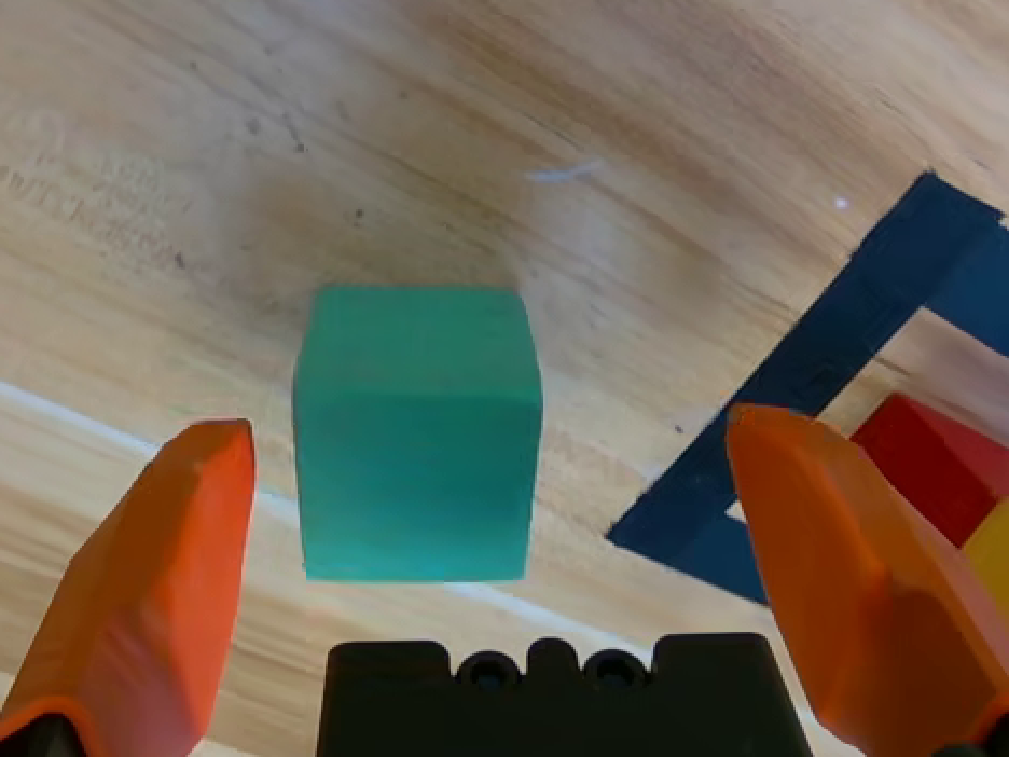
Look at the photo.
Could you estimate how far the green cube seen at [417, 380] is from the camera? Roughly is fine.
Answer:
It's about 137 mm away.
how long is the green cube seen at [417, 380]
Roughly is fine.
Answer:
I'd put the green cube seen at [417, 380] at 55 mm.
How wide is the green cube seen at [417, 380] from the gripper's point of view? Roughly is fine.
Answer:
39 mm, roughly.
